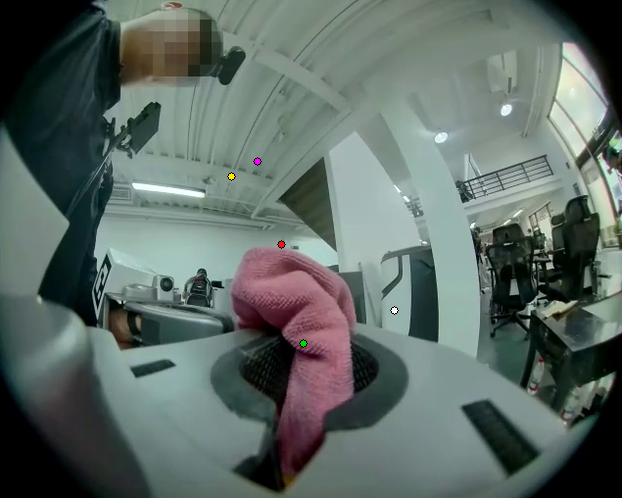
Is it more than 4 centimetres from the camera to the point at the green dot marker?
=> Yes
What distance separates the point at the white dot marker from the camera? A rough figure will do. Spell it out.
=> One hundred twenty-two centimetres
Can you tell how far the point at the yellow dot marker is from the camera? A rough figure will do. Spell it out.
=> Two hundred five centimetres
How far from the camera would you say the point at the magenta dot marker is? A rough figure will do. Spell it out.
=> Two hundred one centimetres
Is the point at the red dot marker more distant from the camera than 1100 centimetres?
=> No
